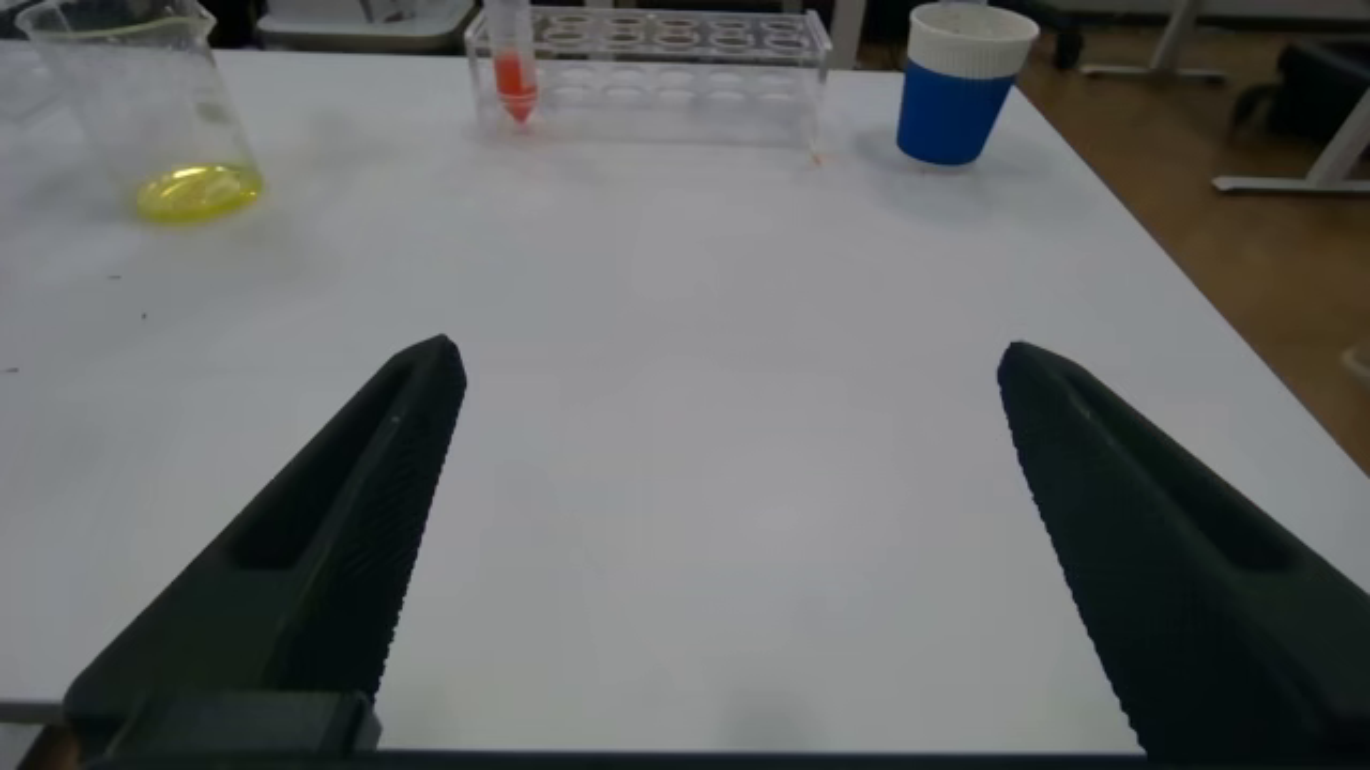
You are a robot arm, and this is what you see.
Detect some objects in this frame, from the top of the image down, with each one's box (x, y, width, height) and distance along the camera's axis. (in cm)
1. glass beaker: [17, 0, 246, 222], 36.2 cm
2. tube with red liquid: [484, 0, 53, 124], 49.0 cm
3. blue paper cup: [897, 2, 141, 165], 42.1 cm
4. clear test tube rack: [465, 6, 366, 146], 50.2 cm

